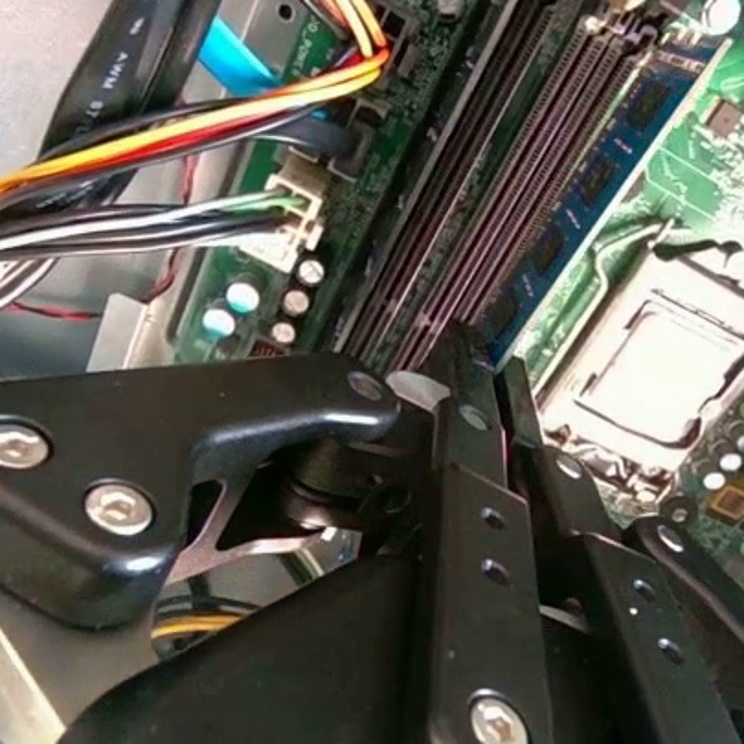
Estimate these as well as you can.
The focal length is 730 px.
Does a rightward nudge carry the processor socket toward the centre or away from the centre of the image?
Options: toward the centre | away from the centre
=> away from the centre
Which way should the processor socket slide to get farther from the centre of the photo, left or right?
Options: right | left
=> right
